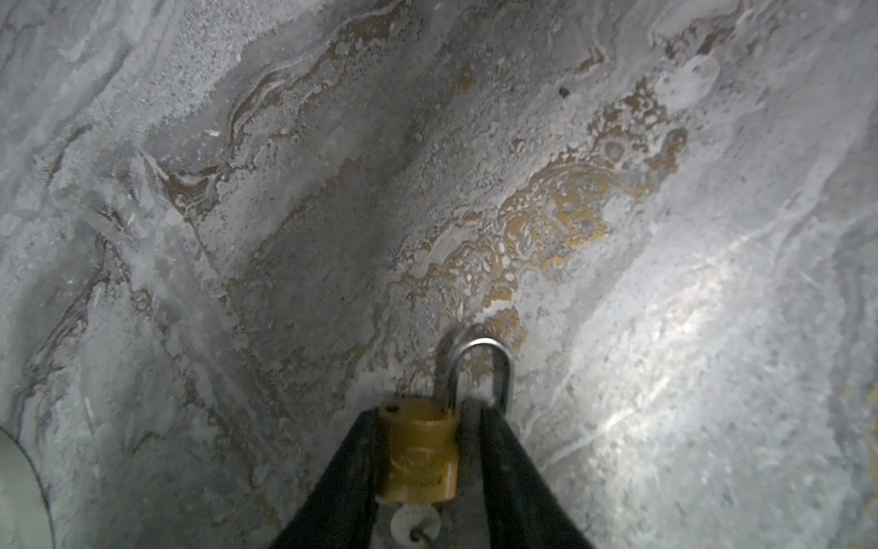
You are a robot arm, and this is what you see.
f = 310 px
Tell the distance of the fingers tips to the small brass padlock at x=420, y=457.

0.006 m

